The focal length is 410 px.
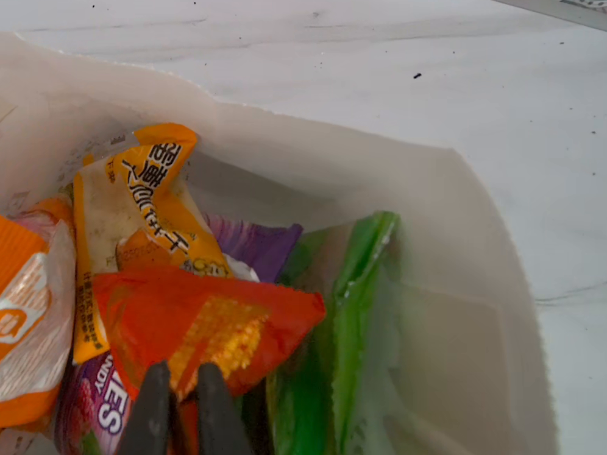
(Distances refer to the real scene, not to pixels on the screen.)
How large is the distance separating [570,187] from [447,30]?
0.171 m

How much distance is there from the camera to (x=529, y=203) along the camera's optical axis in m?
0.425

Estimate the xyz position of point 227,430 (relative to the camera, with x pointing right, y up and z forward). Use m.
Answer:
(-0.014, -0.033, 0.077)

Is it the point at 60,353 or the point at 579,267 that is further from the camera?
the point at 579,267

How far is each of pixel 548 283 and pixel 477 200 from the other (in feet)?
1.084

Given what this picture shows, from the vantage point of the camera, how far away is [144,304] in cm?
12.0

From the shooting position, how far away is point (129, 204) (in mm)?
158

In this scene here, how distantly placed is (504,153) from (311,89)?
0.177m

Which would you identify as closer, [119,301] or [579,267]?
[119,301]

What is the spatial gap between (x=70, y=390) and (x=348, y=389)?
0.309 ft

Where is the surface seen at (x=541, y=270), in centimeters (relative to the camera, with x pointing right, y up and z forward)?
(18.0, -2.6, 41.4)

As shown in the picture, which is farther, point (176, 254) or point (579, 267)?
point (579, 267)

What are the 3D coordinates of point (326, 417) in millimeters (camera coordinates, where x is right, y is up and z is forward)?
(5, -58, 157)

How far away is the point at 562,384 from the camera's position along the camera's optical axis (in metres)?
0.398

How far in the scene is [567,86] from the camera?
0.457 metres

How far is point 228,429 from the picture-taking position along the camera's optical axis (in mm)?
77

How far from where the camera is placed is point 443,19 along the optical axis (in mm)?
454

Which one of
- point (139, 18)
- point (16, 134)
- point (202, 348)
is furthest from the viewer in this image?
point (139, 18)

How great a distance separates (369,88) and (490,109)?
10.9 cm

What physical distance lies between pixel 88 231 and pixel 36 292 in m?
0.056

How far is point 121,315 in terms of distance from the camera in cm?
12.0

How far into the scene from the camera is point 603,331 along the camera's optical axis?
412 mm

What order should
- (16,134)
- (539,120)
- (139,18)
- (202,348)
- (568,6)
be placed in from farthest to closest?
(568,6) > (539,120) > (139,18) > (16,134) > (202,348)
